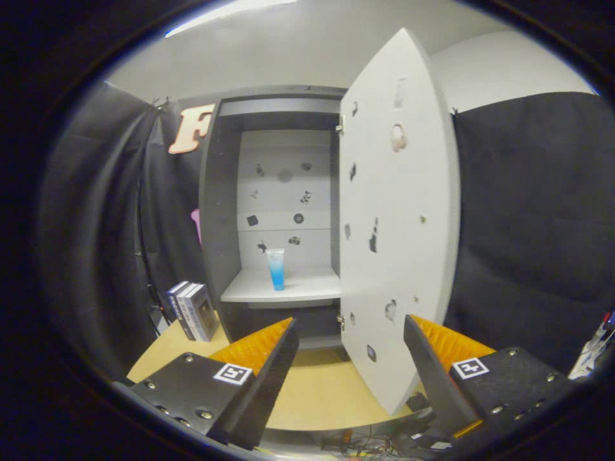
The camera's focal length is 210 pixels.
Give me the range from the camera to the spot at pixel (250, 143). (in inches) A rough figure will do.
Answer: The camera is 29 in from the spot at pixel (250, 143).
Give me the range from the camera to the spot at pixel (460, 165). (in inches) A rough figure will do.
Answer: The camera is 37 in from the spot at pixel (460, 165).
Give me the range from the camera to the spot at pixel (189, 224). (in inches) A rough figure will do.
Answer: The camera is 35 in from the spot at pixel (189, 224).
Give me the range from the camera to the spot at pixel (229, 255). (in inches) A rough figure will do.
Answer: The camera is 25 in from the spot at pixel (229, 255).
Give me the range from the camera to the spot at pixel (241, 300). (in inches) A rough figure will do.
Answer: The camera is 20 in from the spot at pixel (241, 300).
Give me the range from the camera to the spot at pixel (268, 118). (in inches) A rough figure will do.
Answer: The camera is 22 in from the spot at pixel (268, 118).
